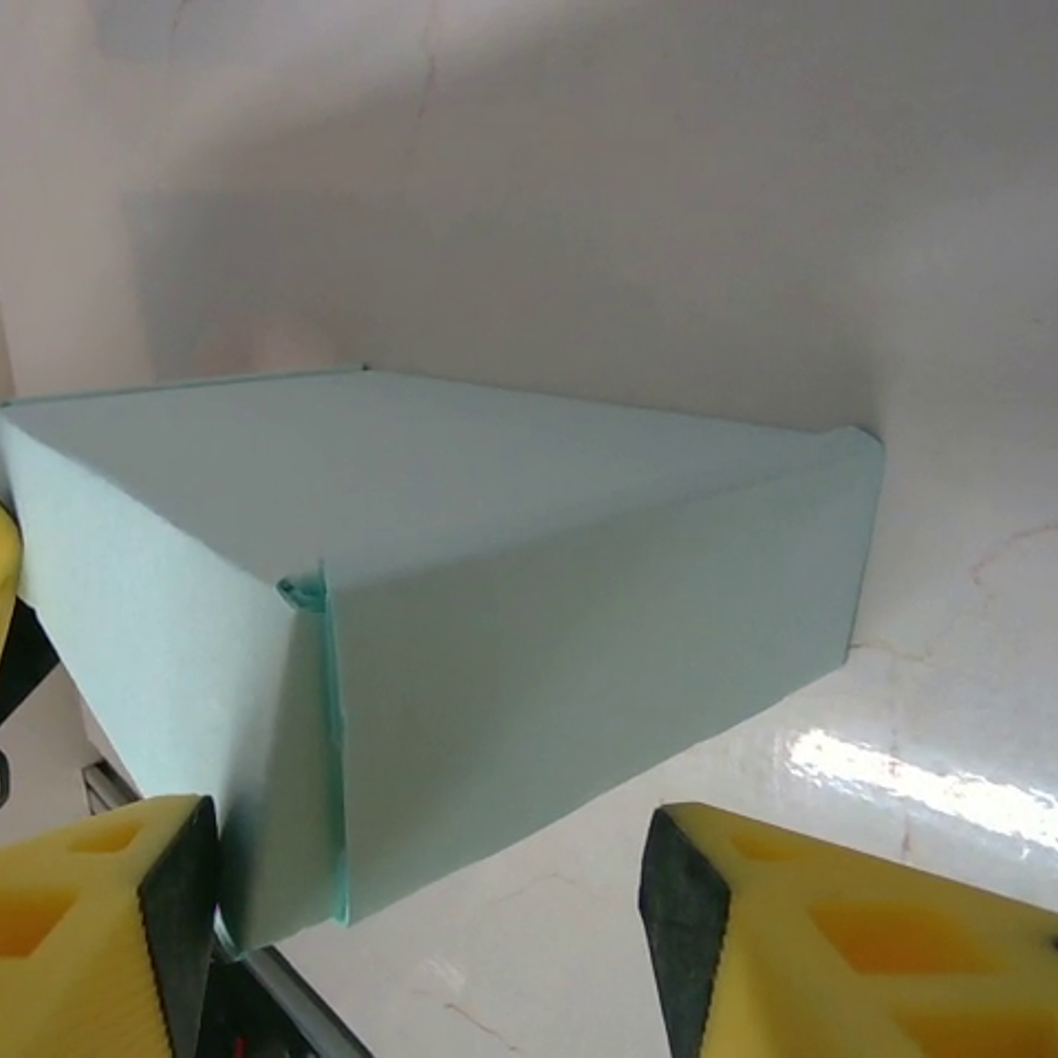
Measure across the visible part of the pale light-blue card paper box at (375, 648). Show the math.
True span ≈ 13.5 cm
Edges: (75, 680), (855, 598)
Span in pixels = √((855 − 75)² + (680 − 598)²) = 784 px
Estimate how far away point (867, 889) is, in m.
0.071
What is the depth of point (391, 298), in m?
0.235
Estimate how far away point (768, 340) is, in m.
0.148
